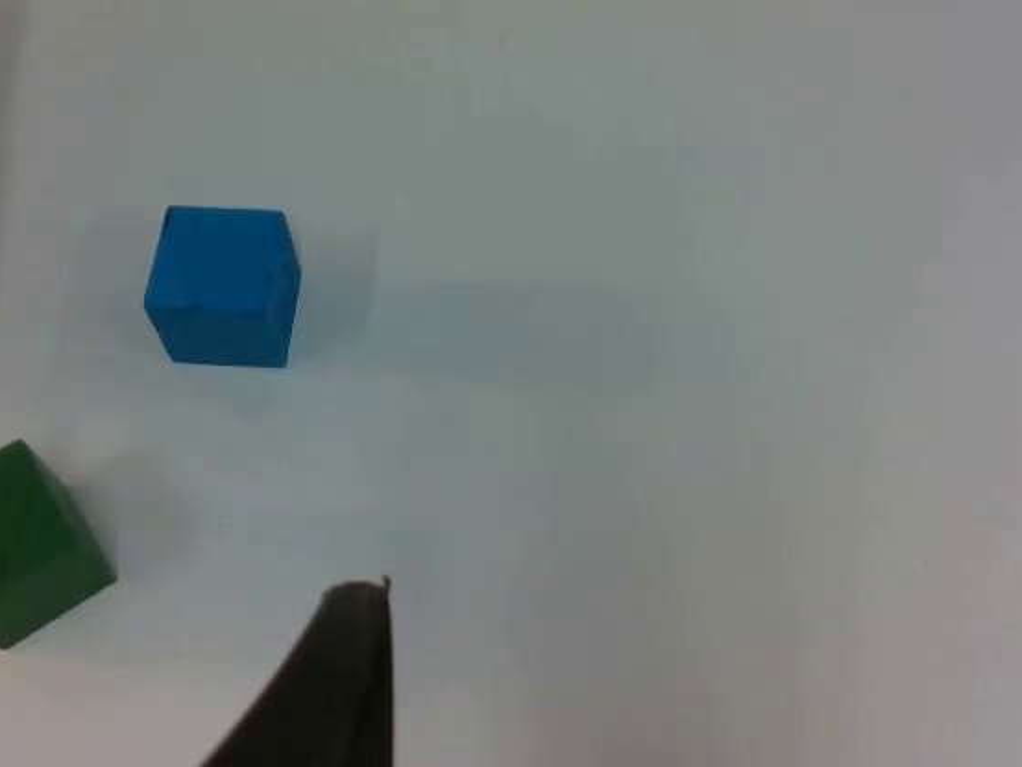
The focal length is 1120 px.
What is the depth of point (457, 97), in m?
0.553
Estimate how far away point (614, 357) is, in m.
0.482
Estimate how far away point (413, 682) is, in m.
0.421
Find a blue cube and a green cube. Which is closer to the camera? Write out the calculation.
Blue cube: at (224, 285), depth: about 44.6 cm
Green cube: at (2, 536), depth: about 40.2 cm
Depths: 40.2 < 44.6
Closer to the camera: green cube
